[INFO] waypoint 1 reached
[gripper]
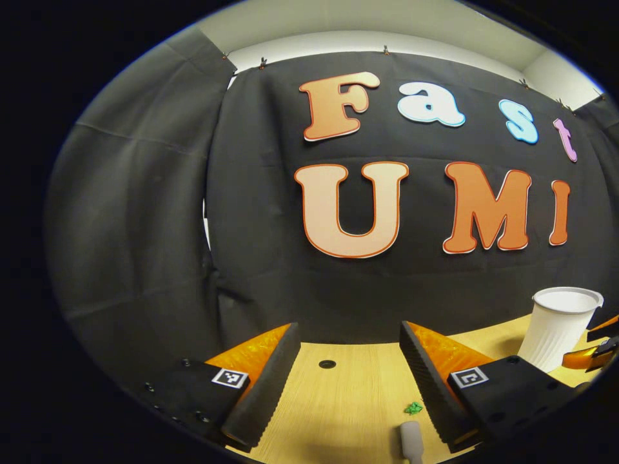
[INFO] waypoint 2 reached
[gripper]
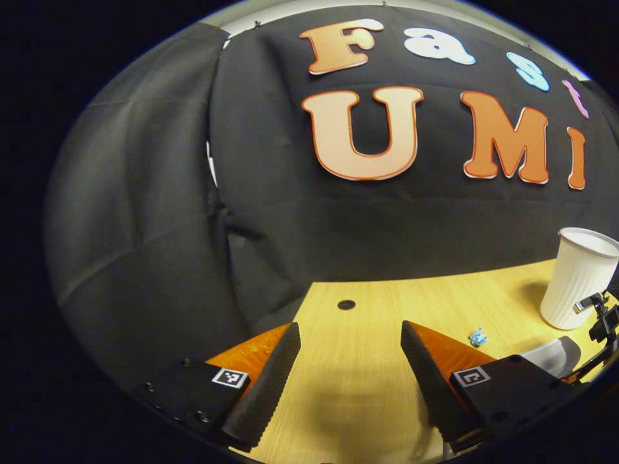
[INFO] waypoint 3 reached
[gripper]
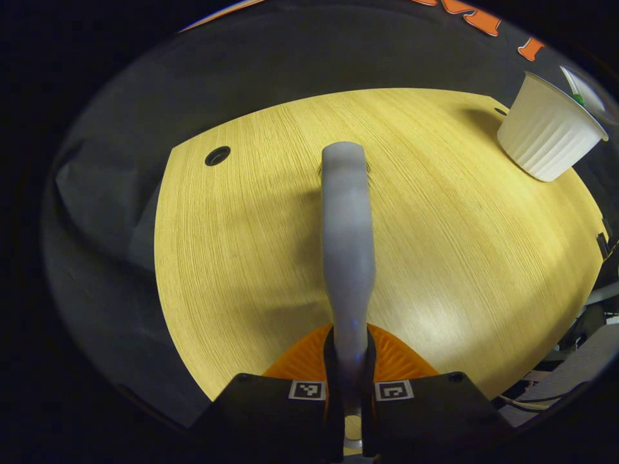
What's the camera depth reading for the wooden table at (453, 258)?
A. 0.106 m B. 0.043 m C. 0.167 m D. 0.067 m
C

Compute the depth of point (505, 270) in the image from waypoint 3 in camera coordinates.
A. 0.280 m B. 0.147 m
B

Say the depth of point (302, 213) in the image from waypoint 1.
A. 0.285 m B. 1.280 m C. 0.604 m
C

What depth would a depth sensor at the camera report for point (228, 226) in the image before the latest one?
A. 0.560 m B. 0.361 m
A

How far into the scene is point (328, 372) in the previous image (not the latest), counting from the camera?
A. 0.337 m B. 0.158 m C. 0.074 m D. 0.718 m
A

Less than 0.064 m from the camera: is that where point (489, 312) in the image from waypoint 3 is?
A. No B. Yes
A

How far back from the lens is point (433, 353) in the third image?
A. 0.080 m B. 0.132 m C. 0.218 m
B

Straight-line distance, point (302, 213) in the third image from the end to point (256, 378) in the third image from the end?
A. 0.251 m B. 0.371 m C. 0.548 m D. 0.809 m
C

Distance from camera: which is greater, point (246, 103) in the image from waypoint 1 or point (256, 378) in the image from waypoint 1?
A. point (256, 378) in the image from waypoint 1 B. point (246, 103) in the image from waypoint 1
B

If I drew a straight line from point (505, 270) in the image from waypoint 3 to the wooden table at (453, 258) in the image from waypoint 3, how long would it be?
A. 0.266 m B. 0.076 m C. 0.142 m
B

